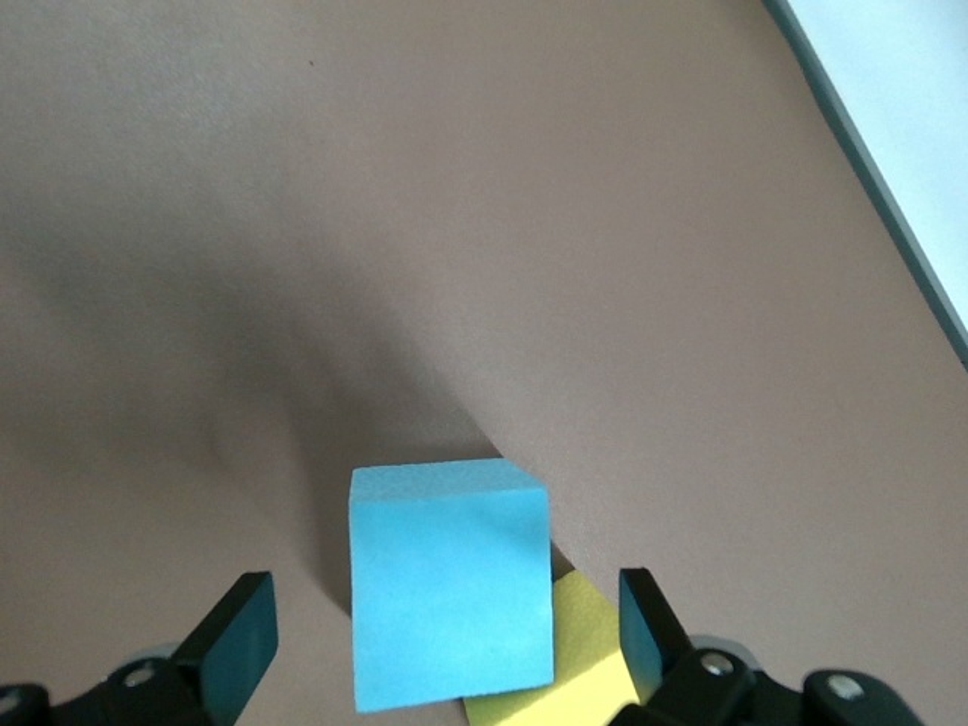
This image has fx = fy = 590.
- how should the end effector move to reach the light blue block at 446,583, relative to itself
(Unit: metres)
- left: 0.001 m, down: 0.004 m and forward: 0.005 m
